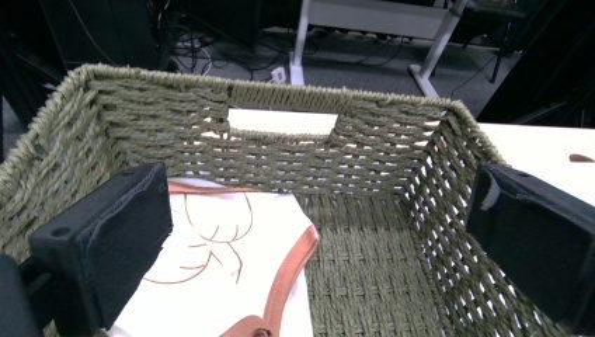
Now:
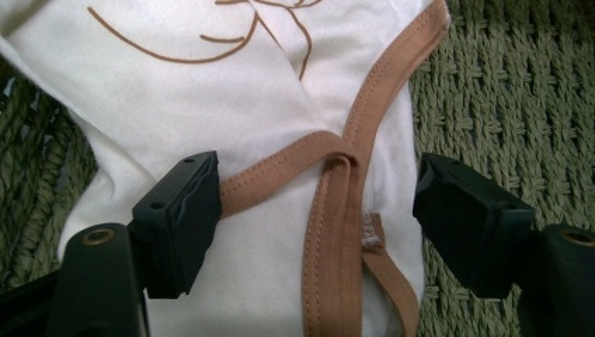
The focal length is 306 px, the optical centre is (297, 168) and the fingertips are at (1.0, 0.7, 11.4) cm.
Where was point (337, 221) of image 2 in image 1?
out of view
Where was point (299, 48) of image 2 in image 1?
[235, 265]
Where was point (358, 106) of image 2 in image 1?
[271, 294]
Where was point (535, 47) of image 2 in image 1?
[377, 236]
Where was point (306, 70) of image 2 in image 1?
[240, 277]
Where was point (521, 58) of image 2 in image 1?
[370, 244]
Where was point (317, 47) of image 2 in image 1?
[245, 262]
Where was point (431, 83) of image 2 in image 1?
[319, 268]
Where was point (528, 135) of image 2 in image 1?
[379, 294]
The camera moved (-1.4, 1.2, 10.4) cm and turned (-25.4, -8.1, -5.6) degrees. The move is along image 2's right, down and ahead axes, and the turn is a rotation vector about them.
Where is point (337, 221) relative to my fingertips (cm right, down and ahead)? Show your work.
In image 1: out of view, so can't triangulate
Estimated depth ~ 10.1 cm
Right of the camera = (x - centre x) * depth / focal length = (337 - 297) * 10.1 / 306 = 1.3 cm
Down from the camera = (y - centre y) * depth / focal length = (221 - 168) * 10.1 / 306 = 1.7 cm
From the fingertips = (right, down, depth) - fingertips = (1.3, 1.7, 10.1) - (1.0, 0.7, 11.4) = (0.3, 1.0, -1.3) cm
Between the fingers? yes
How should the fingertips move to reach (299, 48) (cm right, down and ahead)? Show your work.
In image 1: (235, 265)
Lens distortion: small
Without the rotation = (235, 265) rotated by (25.4, 8.1, 5.6) degrees = (279, 121)
Shift in y = 121 - 48 = 73 px
Pixels from centre = 121 - 168 = -47 px
Depth = (focal length * move down - pixels from centre * move ahead) / shift = (306 * 1.2 - (-47) * 10.4) / 73 = (367.2 - (-488.8)) / 73 = 856 / 73 = 11.7 cm
Right of the camera = (x - centre x) * depth / focal length = (299 - 297) * 11.7 / 306 = 0.1 cm
Down from the camera = (y - centre y) * depth / focal length = (48 - 168) * 11.7 / 306 = -4.6 cm
From the fingertips = (right, down, depth) - fingertips = (0.1, -4.6, 11.7) - (1.0, 0.7, 11.4) = (-0.9, -5.3, 0.3) cm
Between the fingers? no
